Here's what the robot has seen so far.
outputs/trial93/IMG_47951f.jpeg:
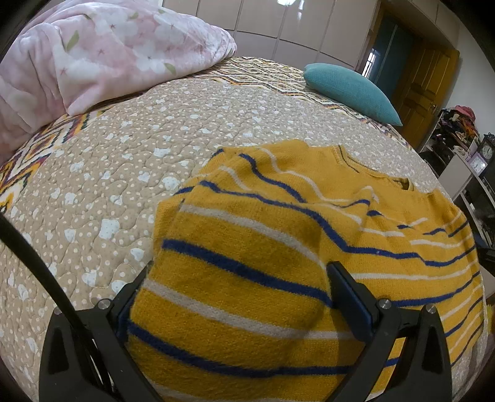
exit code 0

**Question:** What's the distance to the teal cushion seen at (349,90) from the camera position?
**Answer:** 494 mm or so.

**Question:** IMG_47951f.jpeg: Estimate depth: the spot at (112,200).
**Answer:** Roughly 121 mm.

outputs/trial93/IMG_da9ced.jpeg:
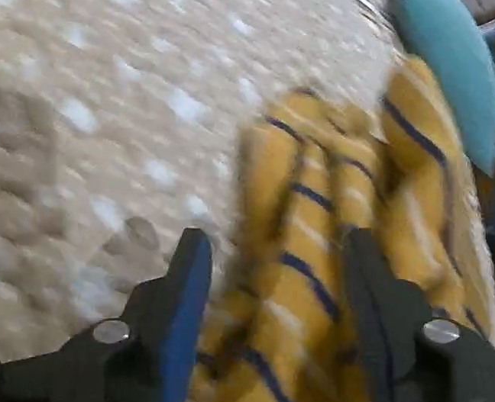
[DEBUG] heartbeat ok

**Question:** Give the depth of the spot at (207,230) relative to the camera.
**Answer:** Somewhere near 184 mm.

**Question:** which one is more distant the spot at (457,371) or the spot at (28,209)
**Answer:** My answer is the spot at (28,209).

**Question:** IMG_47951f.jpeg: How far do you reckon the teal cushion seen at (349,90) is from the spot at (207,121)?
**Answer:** ~574 mm

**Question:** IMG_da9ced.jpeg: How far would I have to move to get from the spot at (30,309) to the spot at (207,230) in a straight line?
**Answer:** Somewhere around 86 mm.

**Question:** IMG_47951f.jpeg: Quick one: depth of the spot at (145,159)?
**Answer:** Roughly 157 mm.

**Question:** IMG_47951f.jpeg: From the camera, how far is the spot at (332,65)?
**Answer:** Estimated at 539 mm.

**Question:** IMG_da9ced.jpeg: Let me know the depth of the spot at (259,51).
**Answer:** I'd say 273 mm.

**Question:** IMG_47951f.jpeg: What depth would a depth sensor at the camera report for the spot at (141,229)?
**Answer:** About 114 mm from the camera.

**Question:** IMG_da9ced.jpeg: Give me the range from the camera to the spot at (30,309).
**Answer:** Close to 109 mm.

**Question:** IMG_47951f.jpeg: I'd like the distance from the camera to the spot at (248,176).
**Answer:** The depth is 128 mm.

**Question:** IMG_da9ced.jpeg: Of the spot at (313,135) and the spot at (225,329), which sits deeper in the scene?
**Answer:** The spot at (313,135) is further.

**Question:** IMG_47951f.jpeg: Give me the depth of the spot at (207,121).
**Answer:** It's about 226 mm away.

